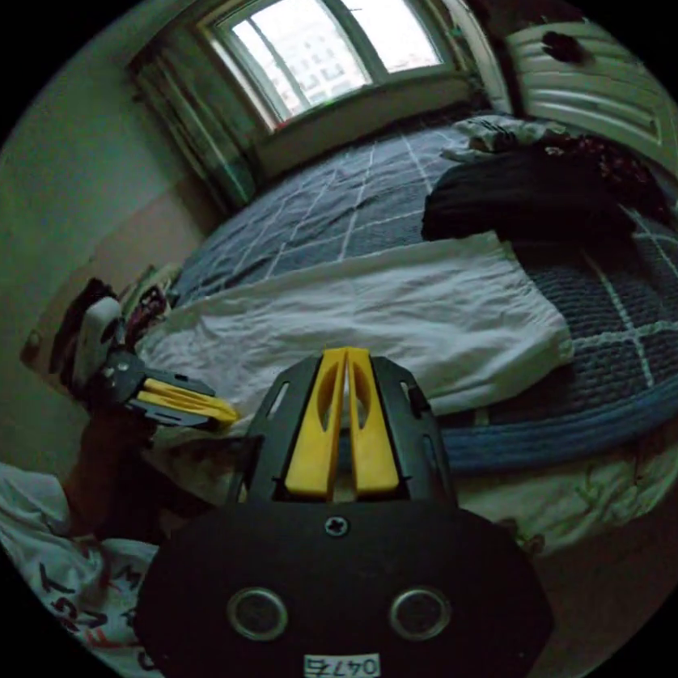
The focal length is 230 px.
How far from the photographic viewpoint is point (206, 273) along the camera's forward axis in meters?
0.97

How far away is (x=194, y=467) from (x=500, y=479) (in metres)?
0.48

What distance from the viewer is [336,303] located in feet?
1.26

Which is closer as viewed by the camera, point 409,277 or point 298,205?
point 409,277

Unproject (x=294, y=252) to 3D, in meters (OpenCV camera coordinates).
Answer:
(-0.134, -0.256, 0.643)

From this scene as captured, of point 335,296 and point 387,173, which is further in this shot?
point 387,173

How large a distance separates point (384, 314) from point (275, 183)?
239.1 centimetres

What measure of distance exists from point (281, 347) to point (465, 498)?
0.33 meters

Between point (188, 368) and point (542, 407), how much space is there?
25.66 inches

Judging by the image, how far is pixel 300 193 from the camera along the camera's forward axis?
1.14 meters

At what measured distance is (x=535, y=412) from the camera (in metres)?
0.17

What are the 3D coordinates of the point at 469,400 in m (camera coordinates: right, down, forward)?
(0.132, 0.061, 0.201)

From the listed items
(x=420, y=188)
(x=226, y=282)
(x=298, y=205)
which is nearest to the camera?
(x=420, y=188)

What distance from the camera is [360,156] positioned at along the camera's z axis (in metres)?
1.24

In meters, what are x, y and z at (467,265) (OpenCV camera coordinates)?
(0.197, -0.117, 0.310)

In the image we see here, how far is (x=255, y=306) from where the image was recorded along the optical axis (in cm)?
49.6

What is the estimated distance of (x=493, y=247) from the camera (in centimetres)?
29.5

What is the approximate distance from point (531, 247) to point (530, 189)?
0.12m

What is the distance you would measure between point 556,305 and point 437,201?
306mm

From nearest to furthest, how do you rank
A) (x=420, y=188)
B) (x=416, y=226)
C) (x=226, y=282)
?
1. (x=416, y=226)
2. (x=420, y=188)
3. (x=226, y=282)

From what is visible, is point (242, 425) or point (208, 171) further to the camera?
point (208, 171)

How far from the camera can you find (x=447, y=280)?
310 millimetres

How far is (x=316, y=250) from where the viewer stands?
1.915 ft
